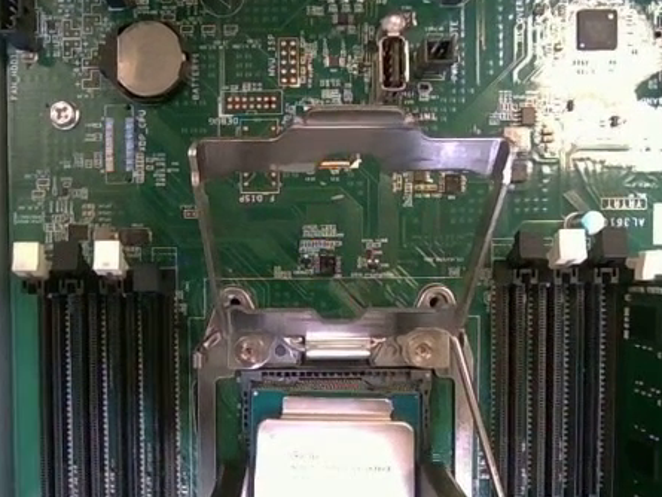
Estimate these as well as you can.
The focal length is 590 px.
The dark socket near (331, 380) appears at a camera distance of 6.2 inches.
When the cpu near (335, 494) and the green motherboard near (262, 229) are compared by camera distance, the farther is the green motherboard.
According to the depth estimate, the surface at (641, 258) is 5.9 inches from the camera.
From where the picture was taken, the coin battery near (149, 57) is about 6.3 inches away.
